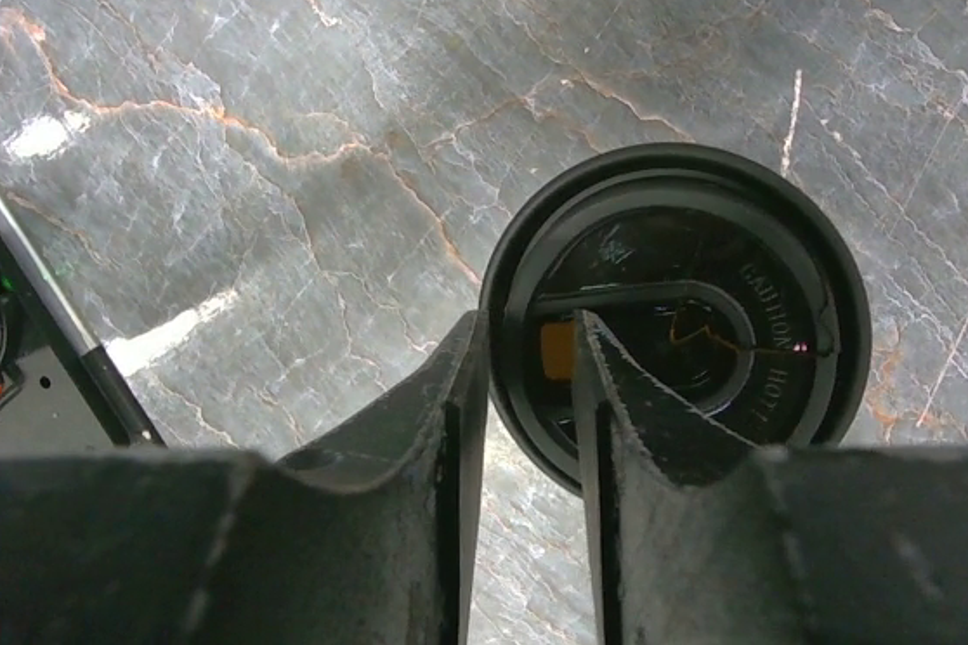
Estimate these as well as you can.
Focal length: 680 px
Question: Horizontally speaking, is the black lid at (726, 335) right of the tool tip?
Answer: yes

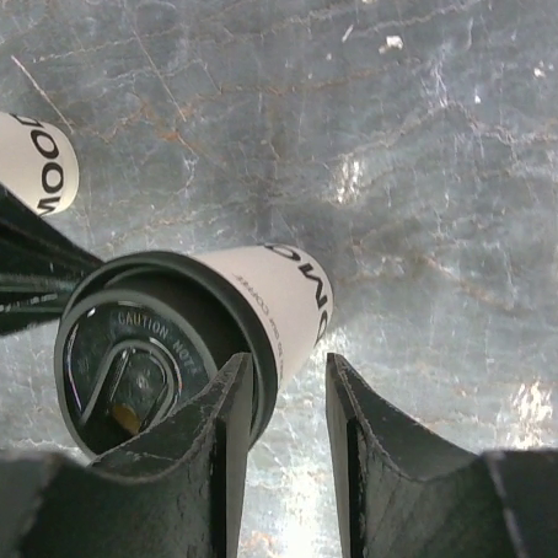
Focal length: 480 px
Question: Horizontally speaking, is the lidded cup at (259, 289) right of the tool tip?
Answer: no

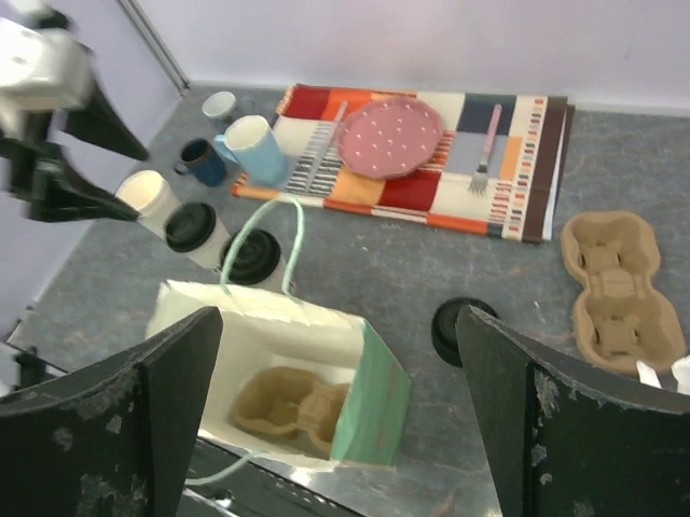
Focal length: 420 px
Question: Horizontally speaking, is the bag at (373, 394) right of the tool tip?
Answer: yes

